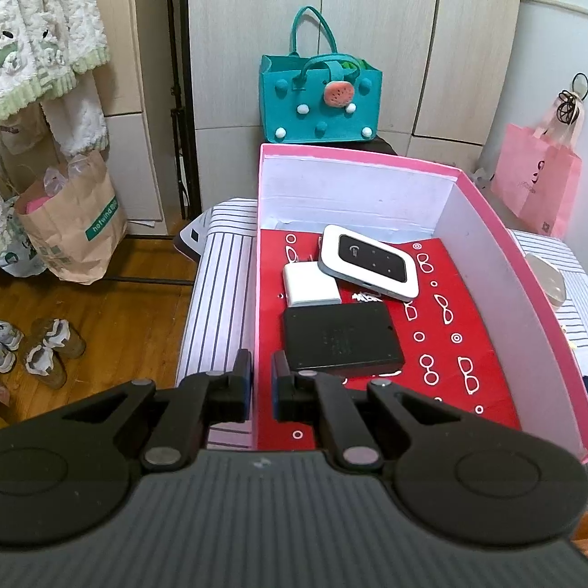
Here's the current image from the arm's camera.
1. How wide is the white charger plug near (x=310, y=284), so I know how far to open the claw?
4.5cm.
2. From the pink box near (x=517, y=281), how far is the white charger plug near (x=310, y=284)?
17.8cm.
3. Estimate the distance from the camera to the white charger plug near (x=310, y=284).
28.2cm.
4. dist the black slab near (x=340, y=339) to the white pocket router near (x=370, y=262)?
8.7cm.
